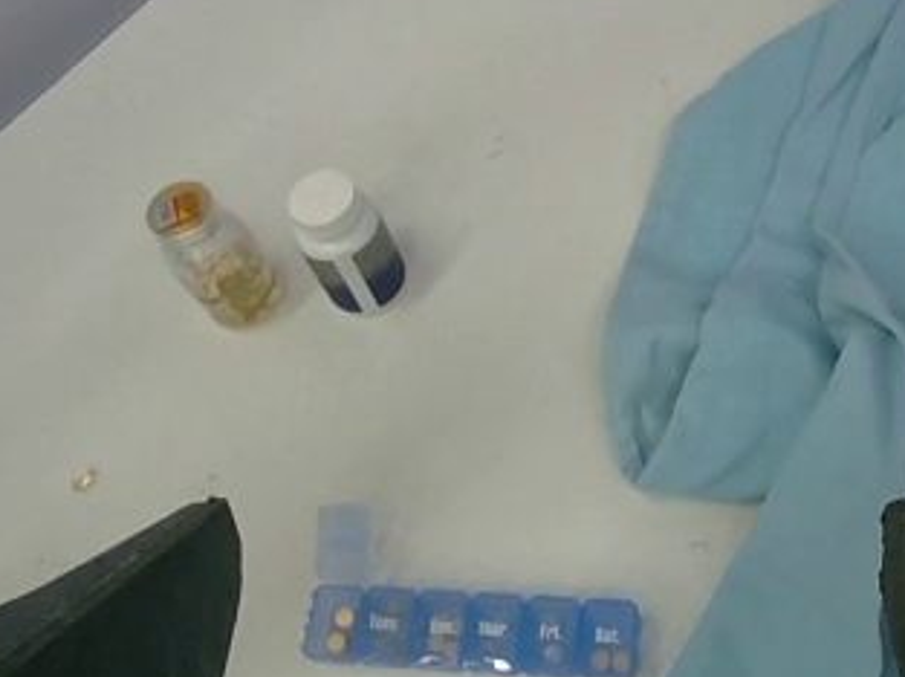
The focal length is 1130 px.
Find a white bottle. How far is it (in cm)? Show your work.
Position in the image: (345, 238)
Opposite edges: (311, 262), (383, 220)
Size in pixels = sqrt((383 - 311)^2 + (262 - 220)^2) = 83 px
True size: about 4.7 cm
Distance = focal length * true size / size in pixels = 1130 * 4.7 / 83 = 64.0 cm
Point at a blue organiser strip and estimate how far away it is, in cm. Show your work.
Position in the image: (409, 629)
Opposite edges: (308, 624), (640, 642)
Size in pixels = sqrt((640 - 308)^2 + (642 - 624)^2) = 332 px
True size: about 17.1 cm
Distance = focal length * true size / size in pixels = 1130 * 17.1 / 332 = 58.2 cm
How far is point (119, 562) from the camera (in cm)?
11.9
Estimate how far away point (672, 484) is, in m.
0.580
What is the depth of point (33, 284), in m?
0.738
